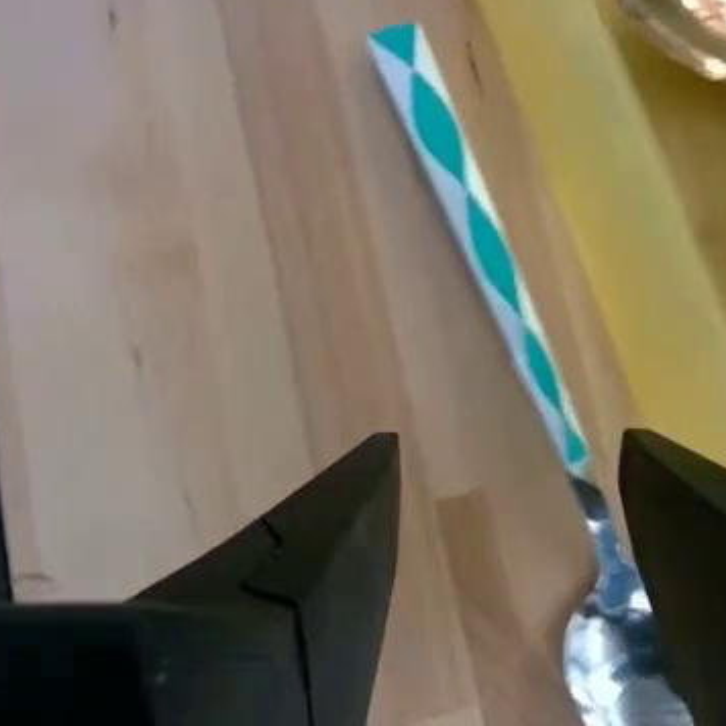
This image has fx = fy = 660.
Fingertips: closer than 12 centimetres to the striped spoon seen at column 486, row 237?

yes

